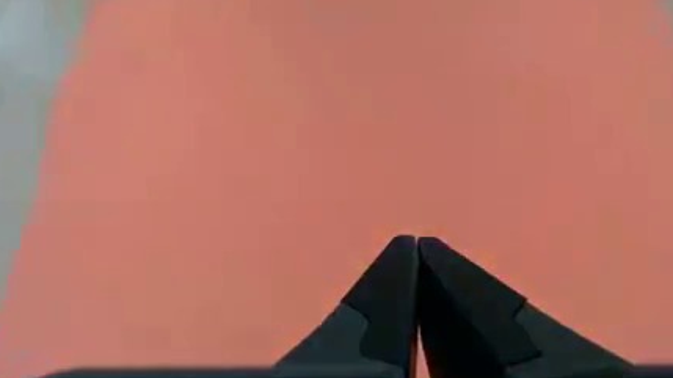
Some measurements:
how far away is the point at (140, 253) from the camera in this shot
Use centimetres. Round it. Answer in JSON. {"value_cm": 21}
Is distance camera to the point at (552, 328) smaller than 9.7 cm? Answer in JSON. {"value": true}
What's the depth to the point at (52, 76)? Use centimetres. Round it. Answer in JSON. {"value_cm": 26}
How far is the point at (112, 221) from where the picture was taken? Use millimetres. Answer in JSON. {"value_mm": 220}
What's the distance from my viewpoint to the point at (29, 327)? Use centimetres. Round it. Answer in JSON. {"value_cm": 20}
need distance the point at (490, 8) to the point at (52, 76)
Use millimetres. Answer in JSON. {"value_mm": 217}
